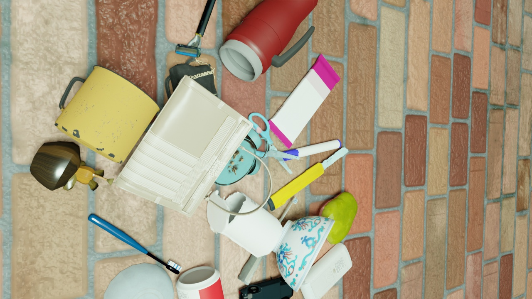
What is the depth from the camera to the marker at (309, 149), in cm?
75.6
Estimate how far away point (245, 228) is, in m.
0.597
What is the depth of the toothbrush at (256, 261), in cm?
70.5
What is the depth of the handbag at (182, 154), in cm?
55.1
